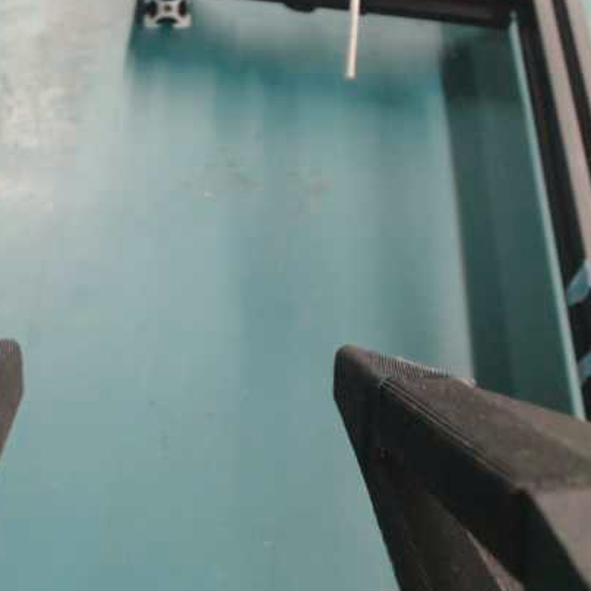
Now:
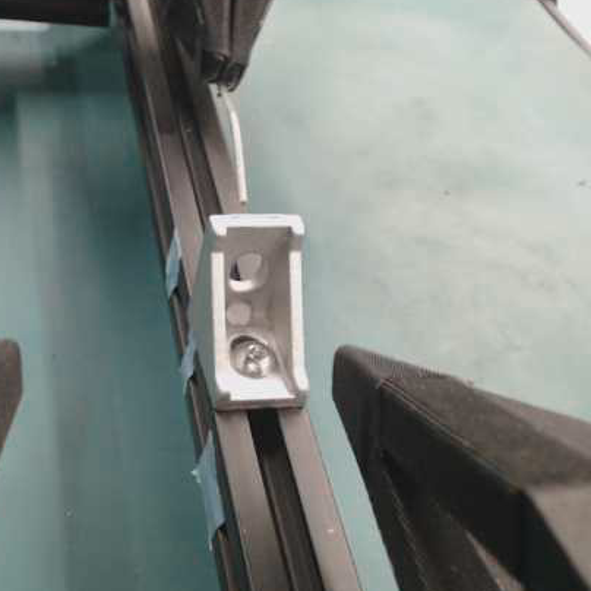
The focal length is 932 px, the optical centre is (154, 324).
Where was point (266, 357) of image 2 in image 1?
out of view
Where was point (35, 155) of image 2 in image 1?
[443, 149]
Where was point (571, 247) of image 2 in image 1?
out of view
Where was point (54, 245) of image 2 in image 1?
[462, 235]
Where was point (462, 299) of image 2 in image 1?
out of view
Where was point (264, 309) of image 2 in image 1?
out of view
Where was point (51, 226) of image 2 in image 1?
[459, 217]
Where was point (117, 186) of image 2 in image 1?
[510, 184]
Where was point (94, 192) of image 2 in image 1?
[492, 188]
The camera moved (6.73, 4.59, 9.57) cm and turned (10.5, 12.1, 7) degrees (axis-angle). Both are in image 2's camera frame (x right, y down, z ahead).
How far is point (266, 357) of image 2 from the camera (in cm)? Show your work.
Match in image 1: out of view, so can't triangulate
Estimated depth ≈ 18.9 cm
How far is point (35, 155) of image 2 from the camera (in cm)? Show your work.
Match in image 1: (443, 149)
Lens distortion: small
With the camera's turn undone = (443, 149) rotated by (-10.5, -12.1, -7) degrees = (222, 305)
Parallax in x = 222 - 35 = 187 px
Pixels from centre = 222 - 154 = 68 px
Depth = (focal length × move right - pixels from centre × move ahead) / parallax = (932 × 6.73 - 68 × 9.57) / 187 = (6272.36 - 650.76) / 187 = 5621.6 / 187 = 30.1 cm
